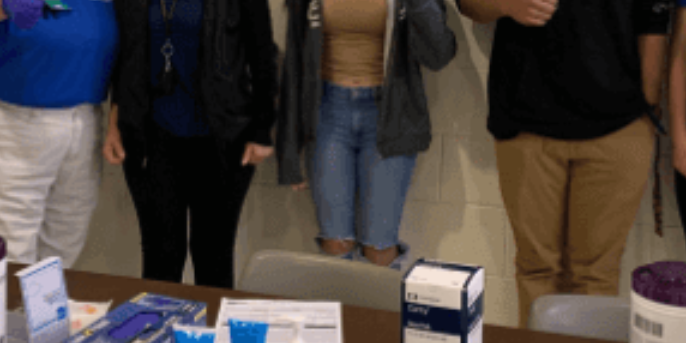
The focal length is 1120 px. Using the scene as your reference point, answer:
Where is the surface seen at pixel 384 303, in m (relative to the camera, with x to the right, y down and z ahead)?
(0.09, 0.28, 2.41)

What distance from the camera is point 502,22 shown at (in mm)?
3365

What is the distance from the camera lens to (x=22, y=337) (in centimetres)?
184

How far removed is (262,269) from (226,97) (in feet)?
3.37

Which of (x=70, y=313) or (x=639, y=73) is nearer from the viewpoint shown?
(x=70, y=313)

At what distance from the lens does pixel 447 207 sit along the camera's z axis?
12.4 ft

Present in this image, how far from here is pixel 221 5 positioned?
337 centimetres

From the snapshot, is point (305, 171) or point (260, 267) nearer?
point (260, 267)

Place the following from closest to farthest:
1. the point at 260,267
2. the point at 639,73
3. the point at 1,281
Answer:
the point at 1,281, the point at 260,267, the point at 639,73

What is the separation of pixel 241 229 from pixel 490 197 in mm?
888

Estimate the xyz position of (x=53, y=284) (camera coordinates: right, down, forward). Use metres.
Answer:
(-0.50, 0.19, 1.92)

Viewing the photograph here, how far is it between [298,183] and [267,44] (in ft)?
1.59

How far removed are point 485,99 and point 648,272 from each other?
2.06m

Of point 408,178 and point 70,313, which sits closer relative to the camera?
point 70,313

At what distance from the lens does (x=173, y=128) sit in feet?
11.3

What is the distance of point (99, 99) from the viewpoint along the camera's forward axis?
348 cm

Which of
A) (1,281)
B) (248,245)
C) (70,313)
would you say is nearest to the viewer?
(1,281)

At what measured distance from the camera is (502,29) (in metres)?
3.37

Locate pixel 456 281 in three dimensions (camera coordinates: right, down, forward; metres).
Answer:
(0.16, 0.16, 1.59)

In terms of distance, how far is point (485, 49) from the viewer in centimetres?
364

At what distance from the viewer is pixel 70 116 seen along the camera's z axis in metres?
3.40

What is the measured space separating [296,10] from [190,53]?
368 mm

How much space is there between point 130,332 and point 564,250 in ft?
6.43
